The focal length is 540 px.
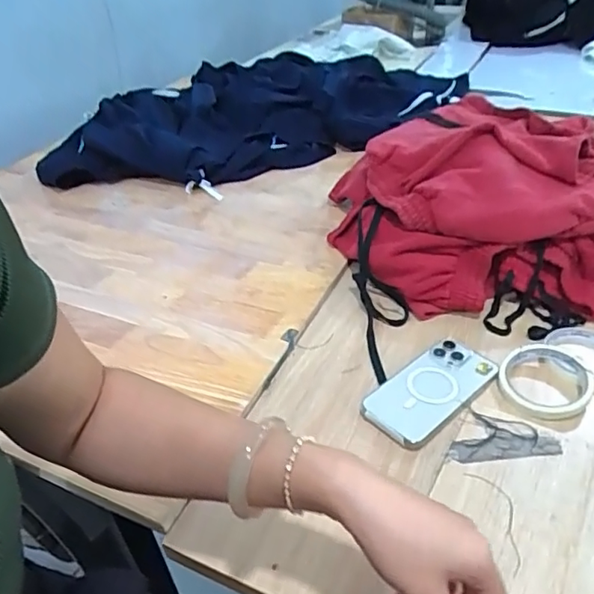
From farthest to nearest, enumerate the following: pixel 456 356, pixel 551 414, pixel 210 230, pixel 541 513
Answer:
pixel 210 230
pixel 456 356
pixel 551 414
pixel 541 513

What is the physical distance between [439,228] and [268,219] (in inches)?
12.58

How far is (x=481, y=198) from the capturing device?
68.3 centimetres

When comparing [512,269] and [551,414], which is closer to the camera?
[551,414]

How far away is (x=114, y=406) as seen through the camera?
1.260 ft

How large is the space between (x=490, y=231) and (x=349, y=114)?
0.526 m

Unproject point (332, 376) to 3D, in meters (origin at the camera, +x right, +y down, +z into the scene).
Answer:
(0.042, 0.095, 0.646)

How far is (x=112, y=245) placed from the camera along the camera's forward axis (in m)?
0.858

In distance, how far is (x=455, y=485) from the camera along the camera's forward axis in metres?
0.476

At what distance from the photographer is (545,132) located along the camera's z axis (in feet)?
2.485

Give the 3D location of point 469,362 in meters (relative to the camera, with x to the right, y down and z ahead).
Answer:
(0.198, 0.075, 0.624)

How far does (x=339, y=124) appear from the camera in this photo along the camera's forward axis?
1109mm

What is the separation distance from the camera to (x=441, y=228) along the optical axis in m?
0.706

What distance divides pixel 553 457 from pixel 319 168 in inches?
29.14

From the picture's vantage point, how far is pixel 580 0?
1.507 m

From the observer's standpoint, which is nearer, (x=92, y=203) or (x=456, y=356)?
(x=456, y=356)

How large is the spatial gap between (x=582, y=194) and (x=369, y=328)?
31.4cm

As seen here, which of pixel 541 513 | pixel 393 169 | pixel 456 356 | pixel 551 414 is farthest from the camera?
pixel 393 169

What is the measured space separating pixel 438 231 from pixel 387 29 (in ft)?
3.797

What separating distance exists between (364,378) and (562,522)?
0.248 m

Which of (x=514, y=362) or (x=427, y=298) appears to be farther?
(x=427, y=298)

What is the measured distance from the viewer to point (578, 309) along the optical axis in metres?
0.692

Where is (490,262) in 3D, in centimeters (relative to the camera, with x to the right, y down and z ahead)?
(24.4, -4.3, 68.6)
